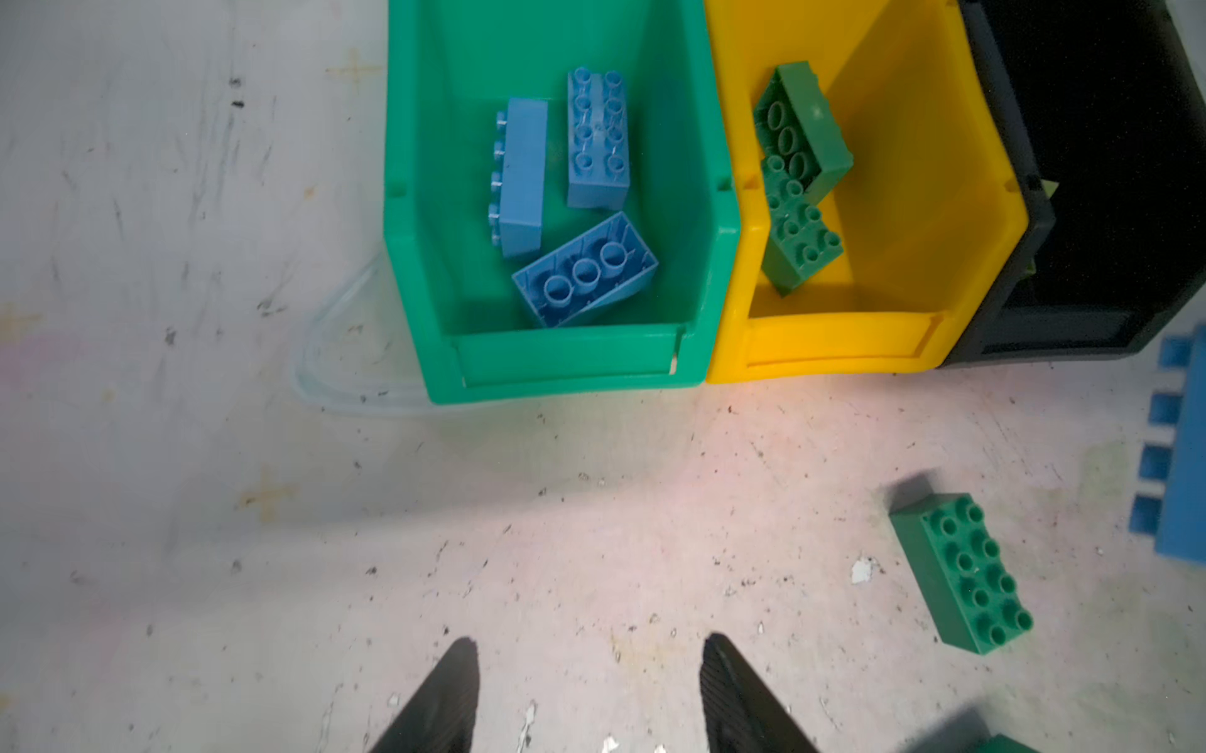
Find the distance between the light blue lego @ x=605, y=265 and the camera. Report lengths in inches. 7.9
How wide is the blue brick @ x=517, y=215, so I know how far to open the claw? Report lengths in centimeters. 2.5
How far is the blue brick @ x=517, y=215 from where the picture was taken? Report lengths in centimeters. 19.1
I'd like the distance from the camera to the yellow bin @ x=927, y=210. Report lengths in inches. 7.8
